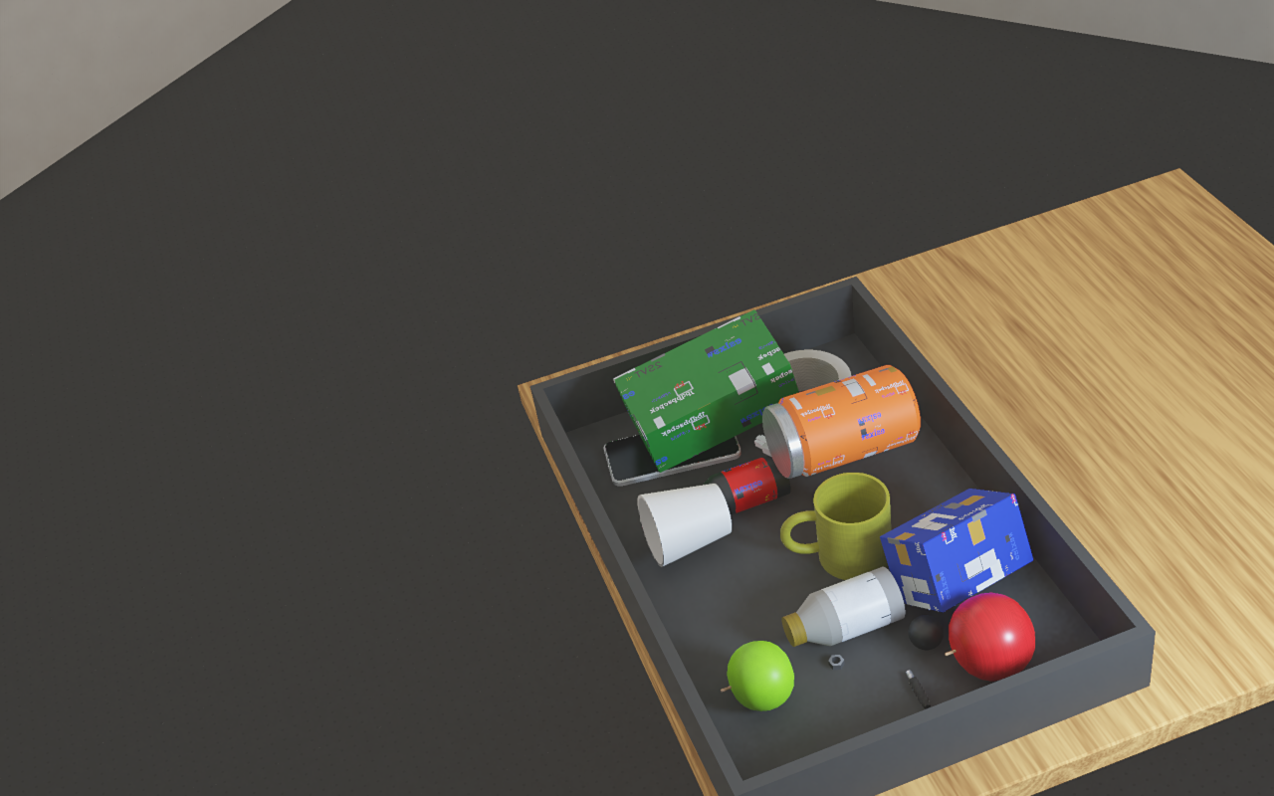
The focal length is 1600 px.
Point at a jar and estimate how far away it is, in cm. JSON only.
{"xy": [841, 422], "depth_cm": 160.1}
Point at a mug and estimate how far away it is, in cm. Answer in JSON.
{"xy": [841, 539], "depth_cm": 156.0}
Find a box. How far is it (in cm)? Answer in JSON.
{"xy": [706, 390], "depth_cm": 169.1}
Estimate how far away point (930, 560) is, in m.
1.480
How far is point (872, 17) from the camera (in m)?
3.975
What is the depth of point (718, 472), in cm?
174.1
